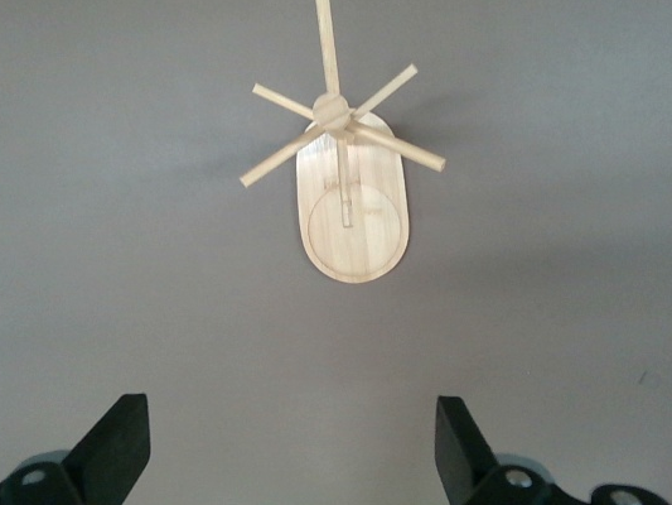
camera range to the rack at (351, 217) (m) = 0.614
3D distance between the rack at (351, 217) and the surface at (104, 361) (m) = 0.407
the surface at (344, 87) camera depth (m) = 0.602
measured depth of the surface at (104, 361) (m) = 0.686
